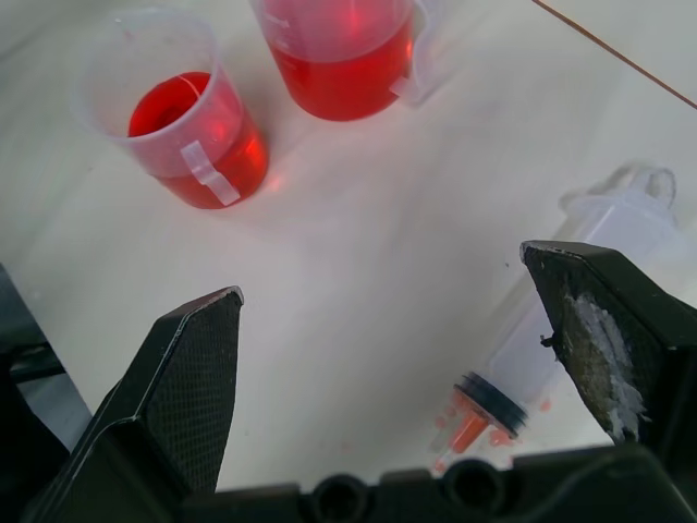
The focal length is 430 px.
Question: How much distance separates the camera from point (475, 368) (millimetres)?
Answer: 229 mm.

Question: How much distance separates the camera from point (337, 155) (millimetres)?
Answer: 277 mm.

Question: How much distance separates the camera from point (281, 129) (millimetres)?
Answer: 285 mm.

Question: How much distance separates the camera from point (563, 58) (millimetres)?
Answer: 286 mm.

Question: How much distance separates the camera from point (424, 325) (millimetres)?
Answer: 242 mm.

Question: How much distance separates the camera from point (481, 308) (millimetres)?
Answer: 241 mm.

